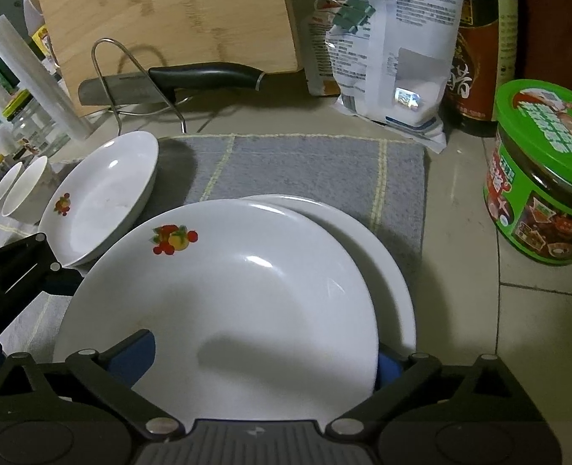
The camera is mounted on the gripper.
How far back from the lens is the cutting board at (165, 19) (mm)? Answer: 250
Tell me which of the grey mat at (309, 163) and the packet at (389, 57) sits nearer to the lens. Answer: packet
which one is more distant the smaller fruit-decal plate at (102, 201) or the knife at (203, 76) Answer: smaller fruit-decal plate
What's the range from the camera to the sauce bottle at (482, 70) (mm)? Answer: 172
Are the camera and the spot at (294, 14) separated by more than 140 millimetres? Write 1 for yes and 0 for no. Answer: 1
